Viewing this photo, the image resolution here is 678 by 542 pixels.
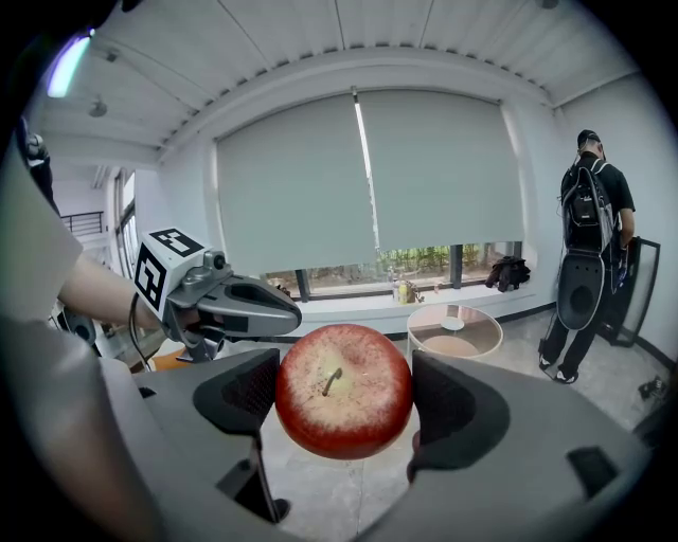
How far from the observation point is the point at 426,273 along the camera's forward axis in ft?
5.72

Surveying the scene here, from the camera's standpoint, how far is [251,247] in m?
1.75

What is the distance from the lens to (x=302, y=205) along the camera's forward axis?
156.0cm

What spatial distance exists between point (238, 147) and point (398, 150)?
1.85 meters

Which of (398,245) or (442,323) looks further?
(398,245)

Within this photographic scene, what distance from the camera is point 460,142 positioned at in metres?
1.17

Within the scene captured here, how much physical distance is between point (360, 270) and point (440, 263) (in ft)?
3.09

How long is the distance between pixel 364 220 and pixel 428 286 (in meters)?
1.03

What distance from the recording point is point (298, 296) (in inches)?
75.76

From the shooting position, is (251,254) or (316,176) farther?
(251,254)

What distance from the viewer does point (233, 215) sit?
1681 millimetres

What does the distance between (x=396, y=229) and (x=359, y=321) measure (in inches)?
38.93

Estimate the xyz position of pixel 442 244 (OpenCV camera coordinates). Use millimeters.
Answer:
(1034, -292, 1468)

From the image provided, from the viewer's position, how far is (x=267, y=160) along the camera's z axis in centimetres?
147.7

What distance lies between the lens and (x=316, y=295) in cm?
189.0

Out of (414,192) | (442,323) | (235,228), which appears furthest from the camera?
(235,228)

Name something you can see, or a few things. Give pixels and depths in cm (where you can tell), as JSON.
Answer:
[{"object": "plate", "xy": [453, 322], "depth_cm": 95.1}, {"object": "red apple", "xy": [343, 390]}]

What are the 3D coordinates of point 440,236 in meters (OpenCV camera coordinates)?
(1.003, -0.364, 1.454)
